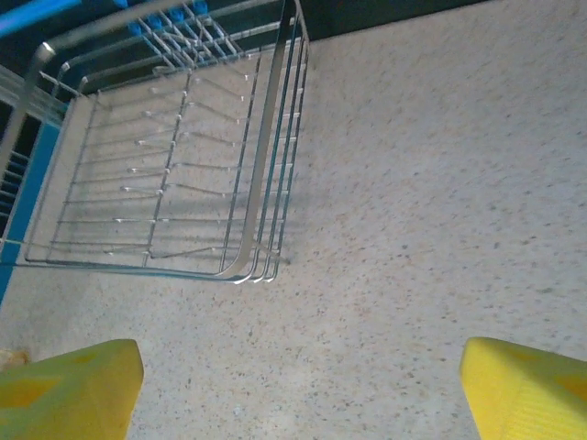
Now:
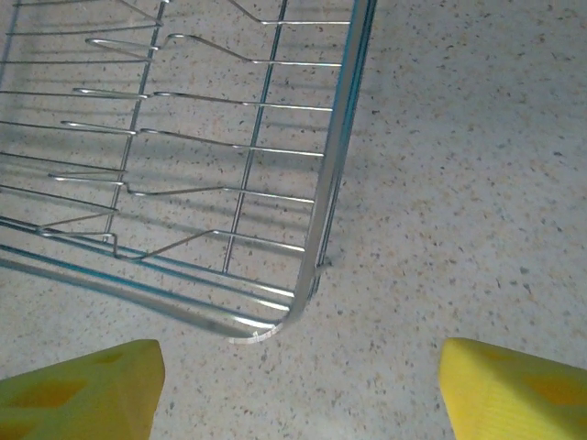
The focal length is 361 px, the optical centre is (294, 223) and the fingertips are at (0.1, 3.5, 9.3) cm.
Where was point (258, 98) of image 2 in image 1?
[237, 164]
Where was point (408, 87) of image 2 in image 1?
[329, 147]
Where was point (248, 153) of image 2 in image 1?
[232, 197]
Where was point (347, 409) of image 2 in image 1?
[305, 358]
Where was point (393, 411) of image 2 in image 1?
[334, 353]
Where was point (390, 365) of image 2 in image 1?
[330, 323]
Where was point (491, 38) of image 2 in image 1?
[372, 113]
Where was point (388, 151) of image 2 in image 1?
[320, 187]
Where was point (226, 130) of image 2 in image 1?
[220, 188]
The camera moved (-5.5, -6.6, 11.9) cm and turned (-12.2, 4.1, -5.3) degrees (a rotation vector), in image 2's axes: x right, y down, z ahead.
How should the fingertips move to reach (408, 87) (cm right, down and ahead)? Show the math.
Match in image 1: (329, 147)
Lens distortion: small
With the camera's turn undone = (329, 147) rotated by (12.2, -4.1, 5.3) degrees = (316, 65)
Parallax in x = 316 - 408 = -92 px
Pixels from centre = 316 - 294 = 22 px
Depth = (focal length * move right - pixels from centre * move ahead) / parallax = (361 * (-5.5) - 22 * 11.9) / (-92) = (-1985.5 - 261.8) / (-92) = -2247.3 / (-92) = 24.4 cm
Right of the camera = (x - centre x) * depth / focal length = (408 - 294) * 24.4 / 361 = 7.7 cm
Down from the camera = (y - centre y) * depth / focal length = (87 - 223) * 24.4 / 361 = -9.2 cm
Offset = (right, down, depth) - fingertips = (7.7, -9.2, 24.4) - (0.1, 3.5, 9.3) = (7.6, -12.7, 15.1) cm
Between the fingers? no
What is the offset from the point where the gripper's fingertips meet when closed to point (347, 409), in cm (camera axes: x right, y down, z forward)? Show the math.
Match in image 1: (305, 358)
Lens distortion: small
With the camera's turn undone = (305, 358) rotated by (12.2, -4.1, 5.3) degrees = (271, 275)
Parallax in y = 275 - 409 = -134 px
Pixels from centre = 275 - 223 = 52 px
Depth = (focal length * move down - pixels from centre * move ahead) / parallax = (361 * (-6.6) - 52 * 11.9) / (-134) = (-2382.6 - 618.8) / (-134) = -3001.4 / (-134) = 22.4 cm
Right of the camera ≈ 3.3 cm
Down from the camera ≈ 11.7 cm
Offset = (right, down, depth) - fingertips = (3.3, 11.7, 22.4) - (0.1, 3.5, 9.3) = (3.2, 8.2, 13.1) cm
Between the fingers? no
